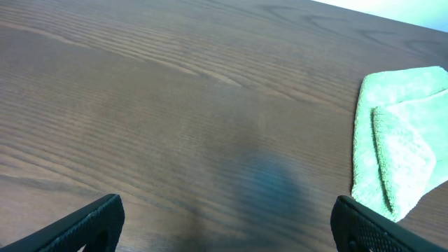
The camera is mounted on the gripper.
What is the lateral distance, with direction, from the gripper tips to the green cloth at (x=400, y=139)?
Right 8.7 inches.
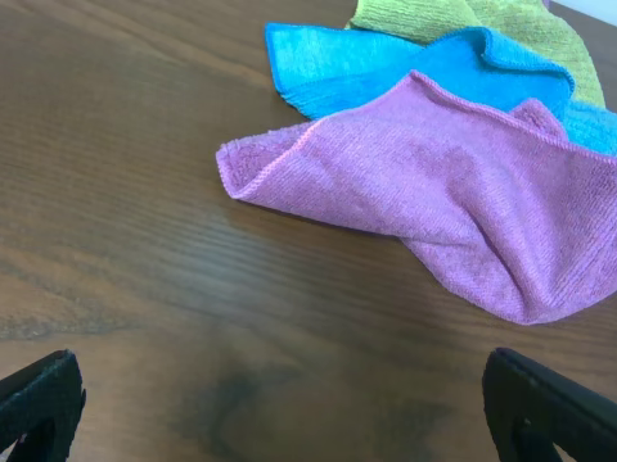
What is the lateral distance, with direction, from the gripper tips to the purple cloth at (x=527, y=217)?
Right 5.6 inches.
